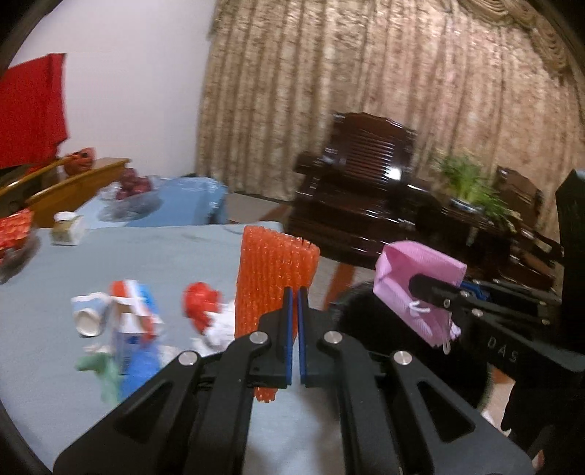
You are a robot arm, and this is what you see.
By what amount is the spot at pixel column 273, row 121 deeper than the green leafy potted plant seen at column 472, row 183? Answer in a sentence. Depth difference is 81 cm.
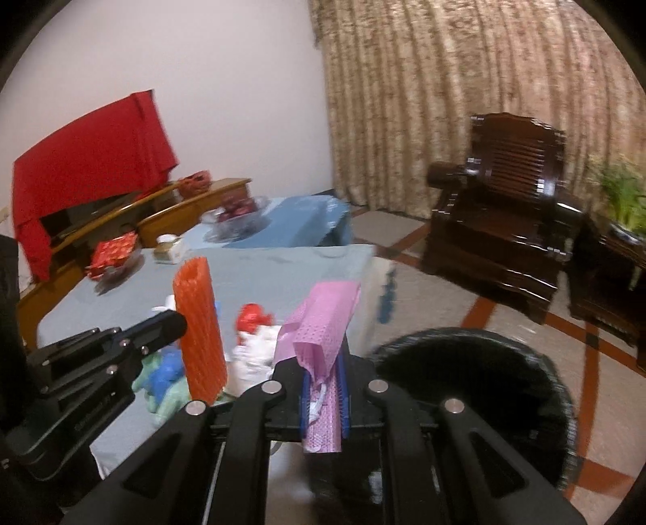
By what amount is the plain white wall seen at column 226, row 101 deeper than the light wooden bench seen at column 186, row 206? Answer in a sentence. Depth difference is 21 cm.
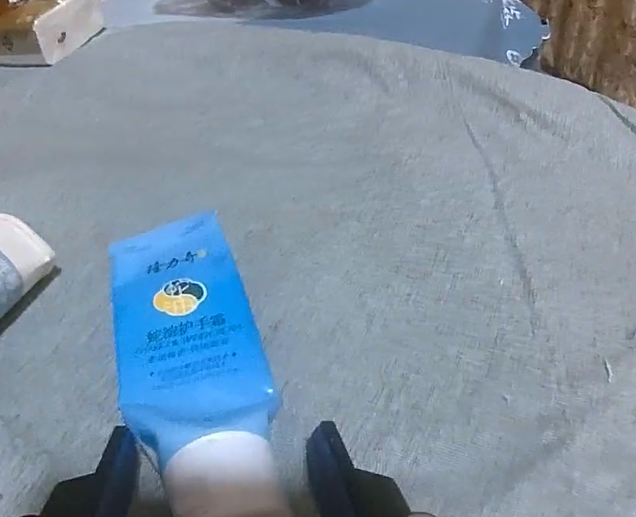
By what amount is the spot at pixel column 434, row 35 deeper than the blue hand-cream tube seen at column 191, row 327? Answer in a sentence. Depth difference is 29 cm.
